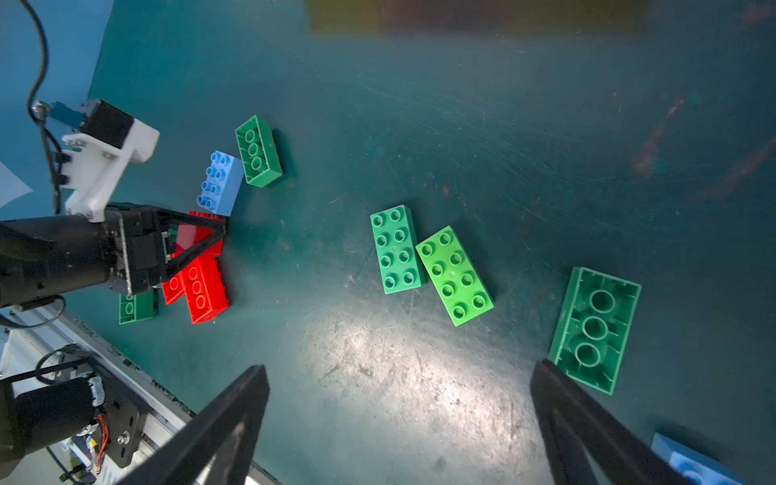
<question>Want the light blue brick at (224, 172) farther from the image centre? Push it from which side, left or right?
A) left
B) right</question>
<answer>B)</answer>
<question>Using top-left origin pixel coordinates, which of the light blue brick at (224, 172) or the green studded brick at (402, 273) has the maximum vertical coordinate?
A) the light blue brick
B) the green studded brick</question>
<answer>B)</answer>
